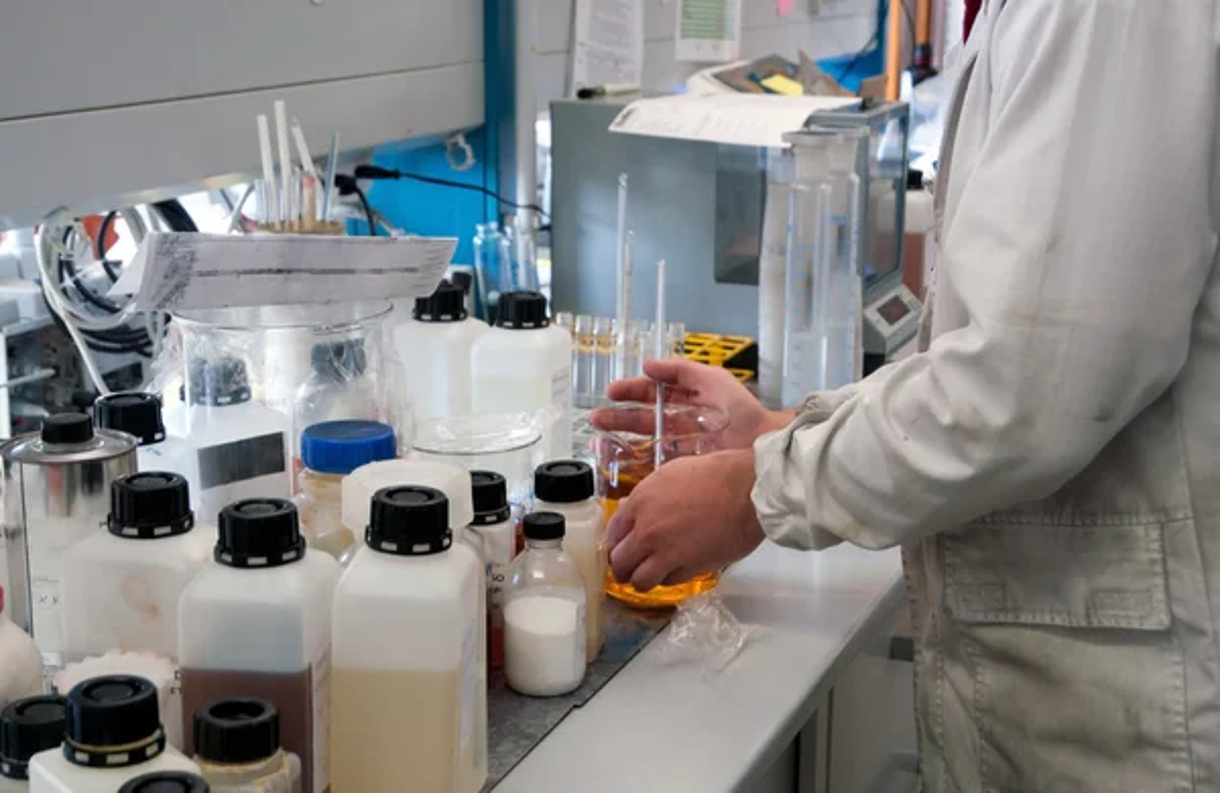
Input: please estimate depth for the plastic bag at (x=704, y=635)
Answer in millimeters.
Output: 1707
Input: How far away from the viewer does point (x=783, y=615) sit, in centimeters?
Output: 178.3
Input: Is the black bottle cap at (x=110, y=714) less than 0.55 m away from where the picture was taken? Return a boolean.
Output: False
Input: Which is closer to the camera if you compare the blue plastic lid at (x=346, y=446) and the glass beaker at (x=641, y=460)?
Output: blue plastic lid
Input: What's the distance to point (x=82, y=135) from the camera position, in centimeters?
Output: 191.9
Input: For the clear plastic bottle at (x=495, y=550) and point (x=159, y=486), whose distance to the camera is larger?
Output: clear plastic bottle at (x=495, y=550)
